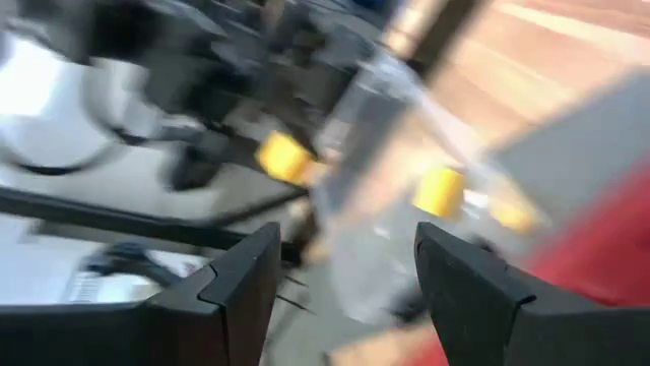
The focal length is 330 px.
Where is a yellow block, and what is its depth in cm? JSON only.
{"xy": [439, 193], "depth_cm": 43.7}
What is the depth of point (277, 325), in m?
0.796
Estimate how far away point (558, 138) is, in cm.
35.0
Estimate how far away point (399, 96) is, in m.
0.592
